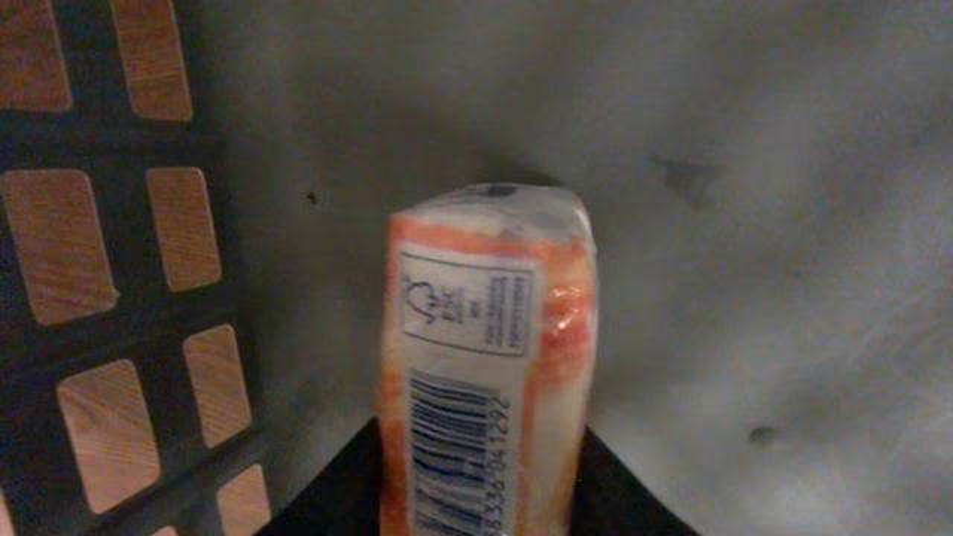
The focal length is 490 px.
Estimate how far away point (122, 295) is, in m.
0.092
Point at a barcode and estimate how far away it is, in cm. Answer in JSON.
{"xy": [447, 447], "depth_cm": 7.3}
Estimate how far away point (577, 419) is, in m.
0.074
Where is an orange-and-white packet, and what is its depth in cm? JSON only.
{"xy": [484, 343], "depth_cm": 6.9}
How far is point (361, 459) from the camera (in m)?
0.075
